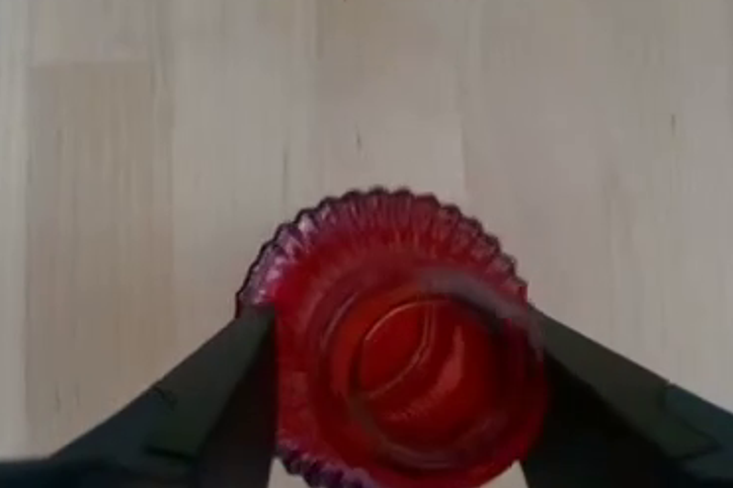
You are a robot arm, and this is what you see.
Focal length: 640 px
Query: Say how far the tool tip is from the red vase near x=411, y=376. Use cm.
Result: ~2.0 cm
